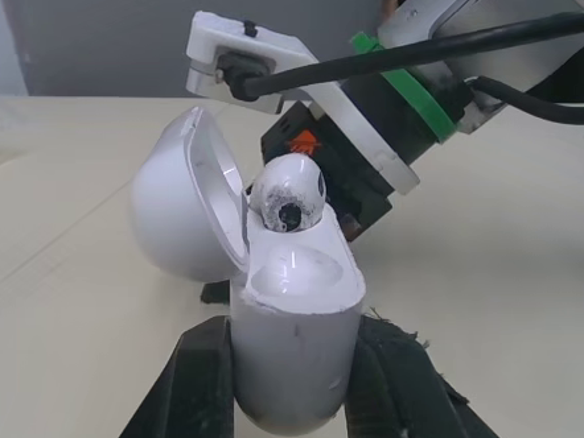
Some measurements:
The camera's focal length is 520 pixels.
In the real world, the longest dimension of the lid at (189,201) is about 3.0 cm.
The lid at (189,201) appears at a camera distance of 8.0 cm.
